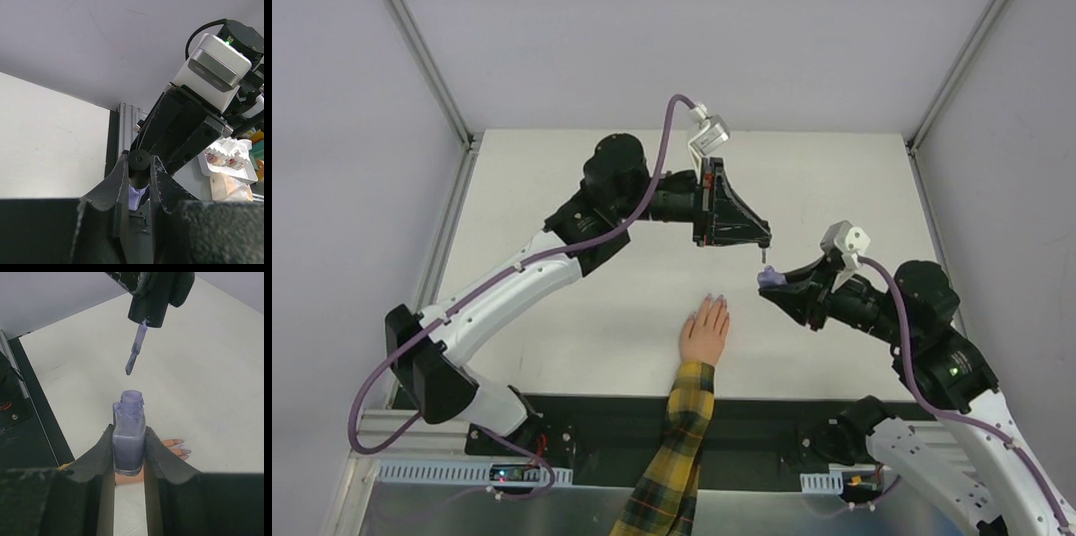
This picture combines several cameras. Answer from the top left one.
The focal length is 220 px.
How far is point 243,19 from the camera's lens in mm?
556

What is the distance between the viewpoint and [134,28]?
584 mm

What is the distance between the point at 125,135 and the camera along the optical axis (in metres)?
0.712

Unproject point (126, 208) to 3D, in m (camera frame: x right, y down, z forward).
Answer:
(-0.003, 0.034, 0.095)

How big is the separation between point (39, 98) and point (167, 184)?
62.4cm

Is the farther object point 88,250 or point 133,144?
point 133,144

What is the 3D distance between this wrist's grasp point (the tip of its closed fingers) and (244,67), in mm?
106

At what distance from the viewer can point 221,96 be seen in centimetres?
20.3

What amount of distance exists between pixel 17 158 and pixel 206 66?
1.592ft

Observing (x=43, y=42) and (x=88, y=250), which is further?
(x=43, y=42)

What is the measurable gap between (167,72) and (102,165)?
0.356 m

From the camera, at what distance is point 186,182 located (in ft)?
2.313

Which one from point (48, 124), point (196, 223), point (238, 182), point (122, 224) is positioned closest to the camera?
point (196, 223)

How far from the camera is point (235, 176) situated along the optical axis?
784mm

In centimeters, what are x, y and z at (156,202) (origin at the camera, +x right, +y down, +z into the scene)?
(0.9, 2.4, 7.4)

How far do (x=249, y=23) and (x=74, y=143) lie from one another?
0.573 m

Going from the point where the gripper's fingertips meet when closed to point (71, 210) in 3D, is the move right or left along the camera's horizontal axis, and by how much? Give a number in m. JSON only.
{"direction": "left", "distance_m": 0.016}

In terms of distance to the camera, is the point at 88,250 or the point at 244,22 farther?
the point at 244,22

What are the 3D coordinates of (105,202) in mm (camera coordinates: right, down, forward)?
(-9, 24, 73)

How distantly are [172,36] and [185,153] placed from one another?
0.482m

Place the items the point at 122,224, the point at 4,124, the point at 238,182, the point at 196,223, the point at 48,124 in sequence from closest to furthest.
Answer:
the point at 196,223, the point at 122,224, the point at 4,124, the point at 48,124, the point at 238,182

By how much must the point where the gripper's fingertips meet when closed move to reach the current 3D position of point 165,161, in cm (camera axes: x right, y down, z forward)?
(3.0, 1.2, 7.9)

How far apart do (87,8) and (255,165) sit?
2063 mm

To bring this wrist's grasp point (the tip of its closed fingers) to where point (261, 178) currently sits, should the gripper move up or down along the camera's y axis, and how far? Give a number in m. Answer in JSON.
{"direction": "down", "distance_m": 0.420}

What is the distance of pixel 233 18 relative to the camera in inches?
21.83

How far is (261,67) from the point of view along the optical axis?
168mm

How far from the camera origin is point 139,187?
0.489ft
